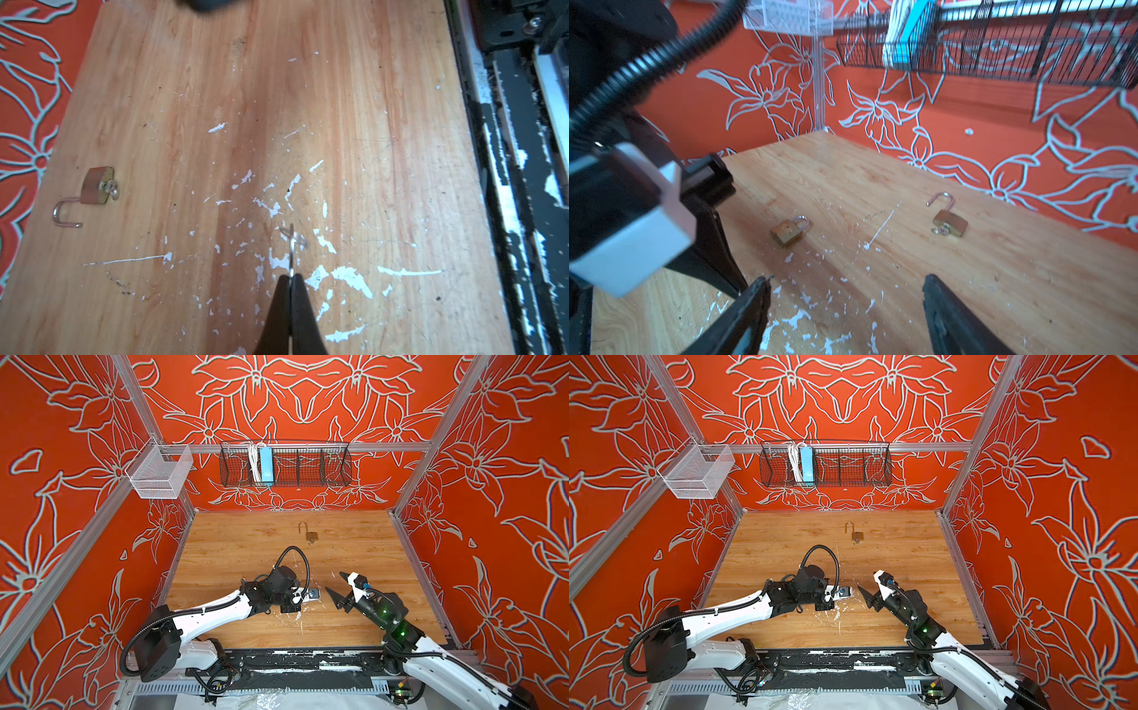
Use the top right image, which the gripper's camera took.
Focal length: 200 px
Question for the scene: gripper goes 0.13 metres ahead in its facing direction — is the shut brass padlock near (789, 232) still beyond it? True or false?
True
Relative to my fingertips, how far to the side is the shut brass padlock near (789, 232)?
0.106 metres to the left
